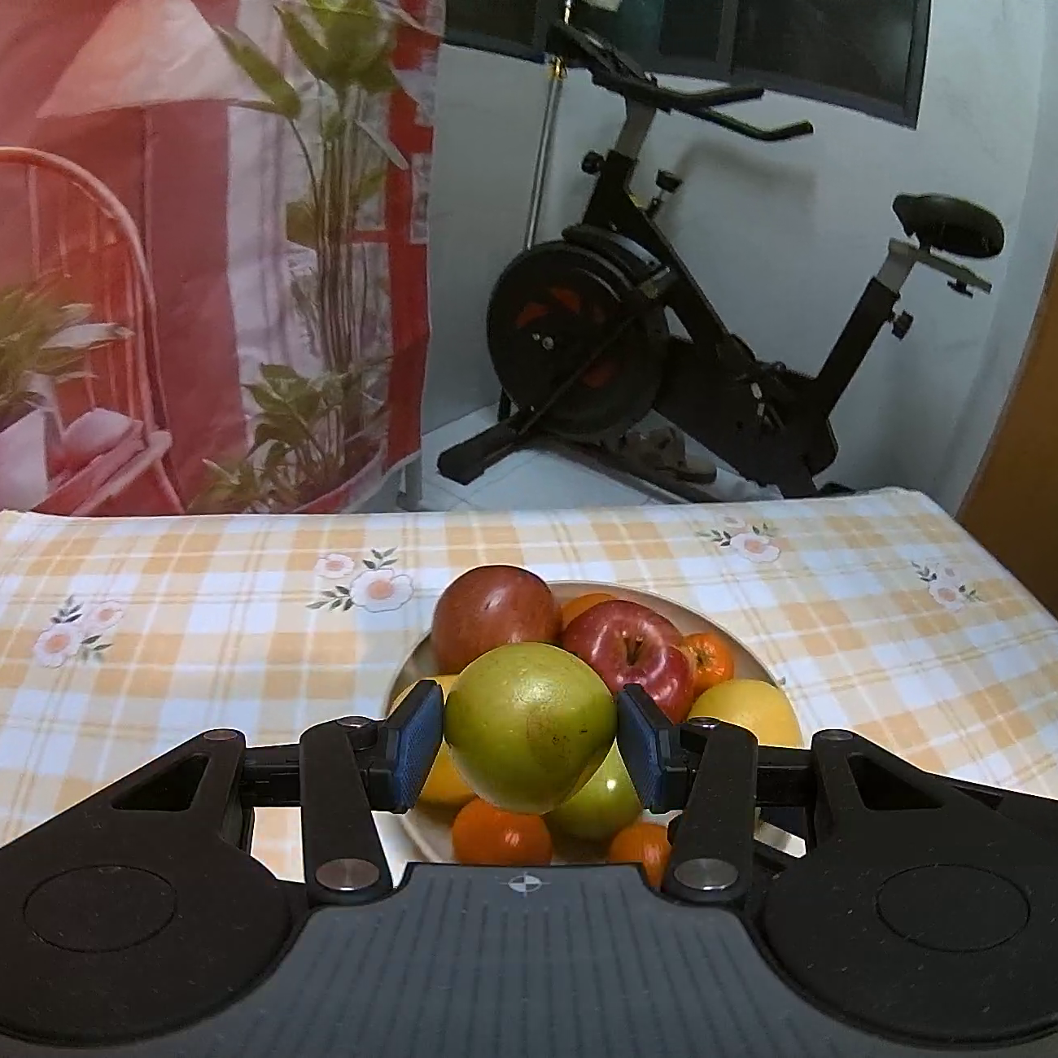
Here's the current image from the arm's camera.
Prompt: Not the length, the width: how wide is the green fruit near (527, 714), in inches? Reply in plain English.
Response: My estimate is 1.6 inches.

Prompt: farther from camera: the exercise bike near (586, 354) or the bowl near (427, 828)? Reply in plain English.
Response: The exercise bike is the farther one.

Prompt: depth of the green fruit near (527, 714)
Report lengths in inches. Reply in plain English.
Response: The depth is 5.3 inches.

